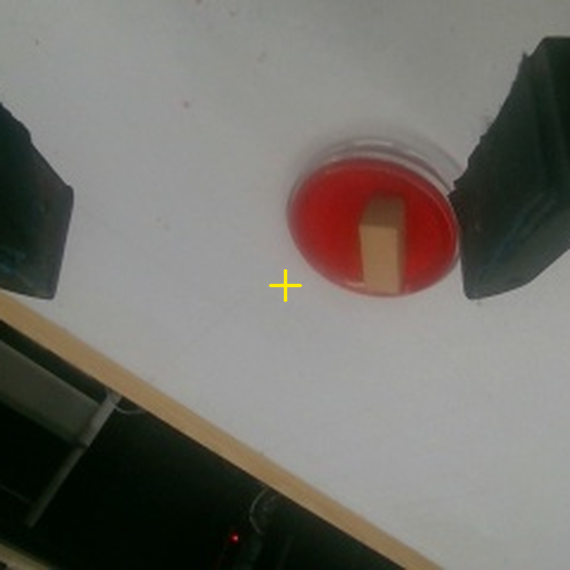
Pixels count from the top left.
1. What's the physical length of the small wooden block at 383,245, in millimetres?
41 millimeters
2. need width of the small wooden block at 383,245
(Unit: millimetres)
17 millimeters
